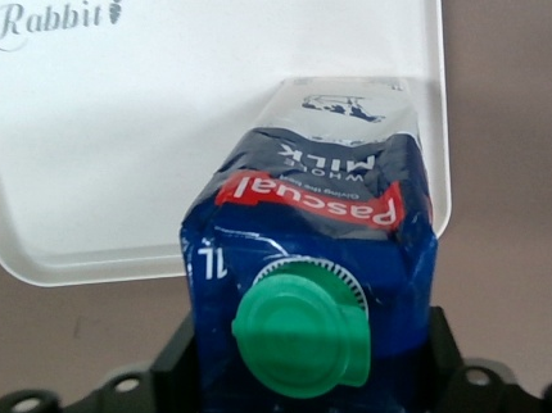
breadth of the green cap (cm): 3
